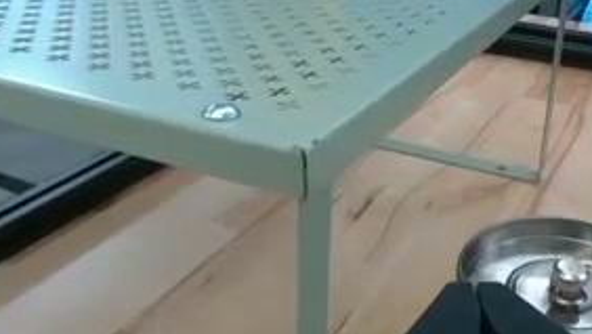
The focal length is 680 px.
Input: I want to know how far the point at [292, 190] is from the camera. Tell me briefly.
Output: Close to 15.4 cm.
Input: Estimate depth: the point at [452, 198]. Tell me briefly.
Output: 43.5 cm.
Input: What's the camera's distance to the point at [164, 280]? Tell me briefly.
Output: 36.8 cm from the camera.
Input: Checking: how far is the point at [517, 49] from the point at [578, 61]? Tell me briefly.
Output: Straight line: 6.7 cm.
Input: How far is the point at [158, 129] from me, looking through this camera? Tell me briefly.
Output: Approximately 16.5 cm.
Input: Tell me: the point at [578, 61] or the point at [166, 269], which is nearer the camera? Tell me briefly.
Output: The point at [166, 269] is in front.
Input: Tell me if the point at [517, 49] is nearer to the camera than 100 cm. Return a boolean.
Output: True
